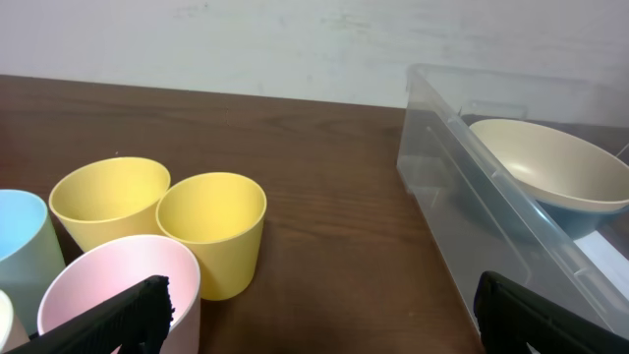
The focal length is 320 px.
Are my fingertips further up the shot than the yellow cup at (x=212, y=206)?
No.
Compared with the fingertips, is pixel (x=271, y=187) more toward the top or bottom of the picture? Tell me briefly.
Pixel (x=271, y=187) is nearer the top of the picture than the fingertips.
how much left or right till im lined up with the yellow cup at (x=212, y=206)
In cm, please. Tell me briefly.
Should be 8.9 centimeters to the left.
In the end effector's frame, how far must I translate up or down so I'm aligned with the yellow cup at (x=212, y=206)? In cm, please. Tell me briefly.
It's 7.0 centimeters down.
